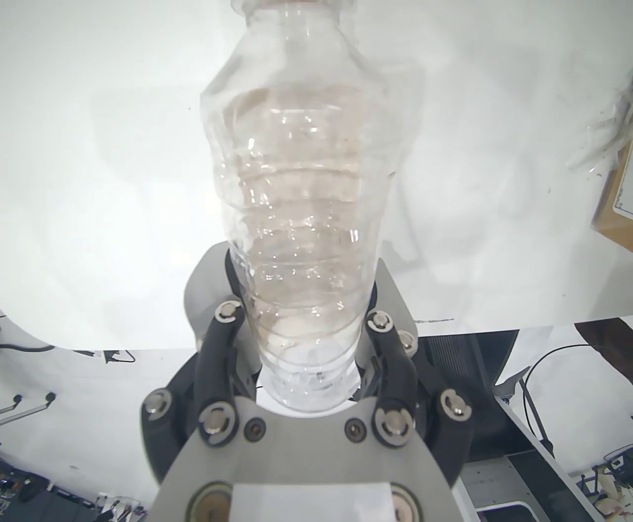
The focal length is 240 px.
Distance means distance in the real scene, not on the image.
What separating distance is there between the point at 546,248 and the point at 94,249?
284 mm

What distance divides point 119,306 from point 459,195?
0.773 ft

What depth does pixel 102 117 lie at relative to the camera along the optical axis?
10.2cm

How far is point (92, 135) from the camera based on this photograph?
10.7cm

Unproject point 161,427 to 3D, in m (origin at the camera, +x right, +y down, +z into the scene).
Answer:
(-0.041, 0.046, 0.063)

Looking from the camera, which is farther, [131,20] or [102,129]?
[102,129]

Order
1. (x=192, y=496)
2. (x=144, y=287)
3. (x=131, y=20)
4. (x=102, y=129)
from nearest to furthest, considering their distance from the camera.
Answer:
(x=192, y=496) → (x=131, y=20) → (x=102, y=129) → (x=144, y=287)

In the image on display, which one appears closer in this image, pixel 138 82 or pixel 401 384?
pixel 401 384

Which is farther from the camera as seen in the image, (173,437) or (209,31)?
(209,31)

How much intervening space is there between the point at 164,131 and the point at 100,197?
0.057 m

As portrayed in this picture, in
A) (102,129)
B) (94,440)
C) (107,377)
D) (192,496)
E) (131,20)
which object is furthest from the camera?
(94,440)

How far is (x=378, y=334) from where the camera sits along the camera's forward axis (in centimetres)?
8.5

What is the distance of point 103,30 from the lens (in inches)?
3.27

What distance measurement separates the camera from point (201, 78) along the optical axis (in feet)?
0.309

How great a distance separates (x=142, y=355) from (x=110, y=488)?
244.7 centimetres

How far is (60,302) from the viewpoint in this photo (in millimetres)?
171

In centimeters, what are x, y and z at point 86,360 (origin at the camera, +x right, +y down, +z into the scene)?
(-123.0, 53.6, 122.4)

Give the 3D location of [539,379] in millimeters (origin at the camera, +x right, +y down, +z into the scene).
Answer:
(1413, 706, 1321)

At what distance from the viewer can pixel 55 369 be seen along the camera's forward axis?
127.7 cm

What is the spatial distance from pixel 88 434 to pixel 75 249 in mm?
2588

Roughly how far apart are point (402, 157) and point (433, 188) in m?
0.024

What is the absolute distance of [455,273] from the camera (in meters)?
0.148

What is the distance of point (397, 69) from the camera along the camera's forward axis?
91 millimetres
